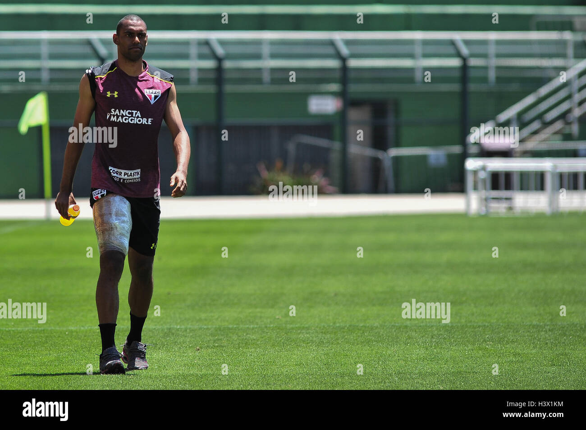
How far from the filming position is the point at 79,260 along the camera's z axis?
12023 millimetres

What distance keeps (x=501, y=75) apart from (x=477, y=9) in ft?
11.9

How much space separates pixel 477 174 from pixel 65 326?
1373 cm

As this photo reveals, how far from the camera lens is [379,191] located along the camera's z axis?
92.3 ft

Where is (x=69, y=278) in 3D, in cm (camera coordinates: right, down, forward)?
(-252, 72, 1035)

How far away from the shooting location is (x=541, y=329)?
7188 mm

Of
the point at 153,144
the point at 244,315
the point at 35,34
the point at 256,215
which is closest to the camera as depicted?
the point at 153,144

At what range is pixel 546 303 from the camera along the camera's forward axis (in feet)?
27.7

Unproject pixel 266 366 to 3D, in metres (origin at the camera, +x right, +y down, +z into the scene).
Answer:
(-0.17, 0.96, 5.83)

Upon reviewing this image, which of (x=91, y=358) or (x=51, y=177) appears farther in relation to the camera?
(x=51, y=177)

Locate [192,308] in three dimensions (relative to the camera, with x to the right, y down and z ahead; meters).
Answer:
(-0.91, 0.85, 8.34)

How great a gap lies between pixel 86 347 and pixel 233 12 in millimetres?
24833

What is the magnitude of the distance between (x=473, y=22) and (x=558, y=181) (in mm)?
11891

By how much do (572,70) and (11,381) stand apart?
24644mm

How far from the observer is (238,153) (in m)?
28.2

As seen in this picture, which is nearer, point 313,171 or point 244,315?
point 244,315

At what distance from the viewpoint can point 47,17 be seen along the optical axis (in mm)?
29625

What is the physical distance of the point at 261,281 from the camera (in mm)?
10070

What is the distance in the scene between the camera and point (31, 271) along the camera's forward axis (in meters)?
10.9

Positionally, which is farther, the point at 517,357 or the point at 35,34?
the point at 35,34

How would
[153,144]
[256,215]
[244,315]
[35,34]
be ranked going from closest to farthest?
[153,144], [244,315], [256,215], [35,34]

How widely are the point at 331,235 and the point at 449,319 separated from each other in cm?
764

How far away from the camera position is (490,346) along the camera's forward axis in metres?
6.52
